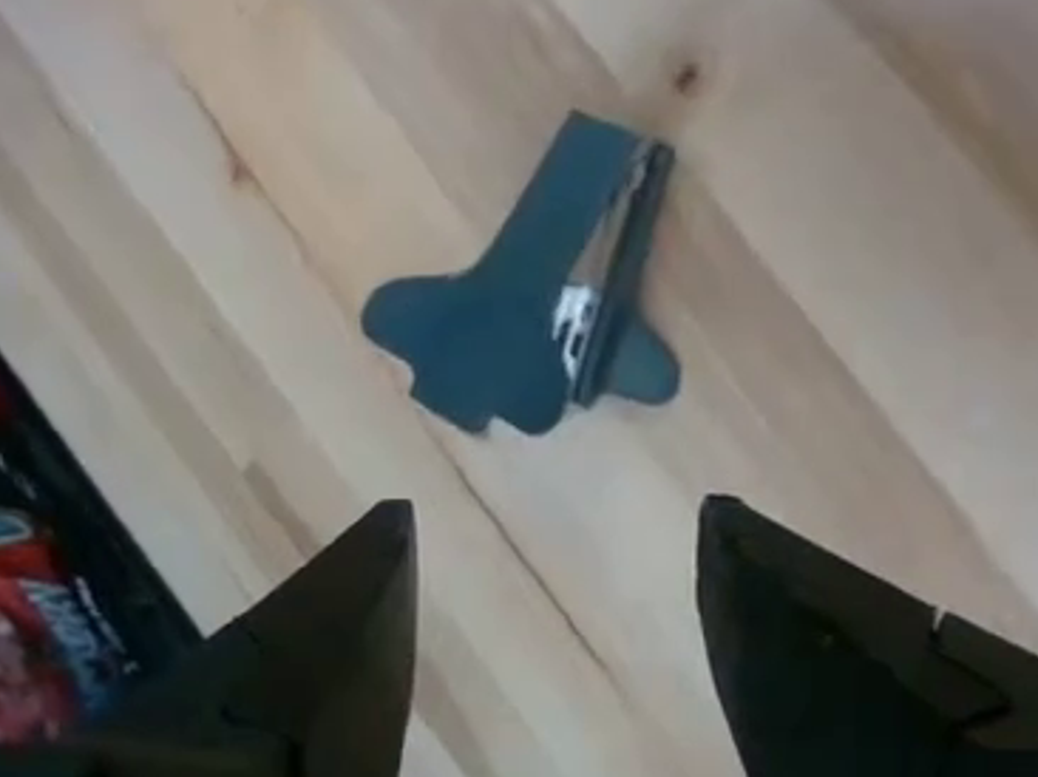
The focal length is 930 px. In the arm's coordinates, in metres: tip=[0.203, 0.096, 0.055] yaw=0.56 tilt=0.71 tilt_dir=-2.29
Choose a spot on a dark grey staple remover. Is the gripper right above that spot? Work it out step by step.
Dark grey staple remover: at (537, 313)
Where the gripper would land: (802, 352)
Error right in the picture ~ -0.027 m
Error up in the picture ~ 0.012 m
Picture right, in the arm's axes = (cos(yaw), sin(yaw)) = (cos(0.56), sin(0.56)) = (0.847, 0.531)
Picture up, in the arm's axes = (-sin(yaw), cos(yaw)) = (-0.531, 0.847)
Move = error right * picture right + error up * picture up = -0.027 * (0.847, 0.531) + 0.012 * (-0.531, 0.847) = (-0.029, -0.004) m
Target = tip + move = (0.203, 0.096) + (-0.029, -0.004) = (0.174, 0.092) m
Distance to move = sqrt((-0.029)**2 + (-0.004)**2) = 0.029 m
Lined up (within 0.02 m)? 0.029 >= 0.02, so no
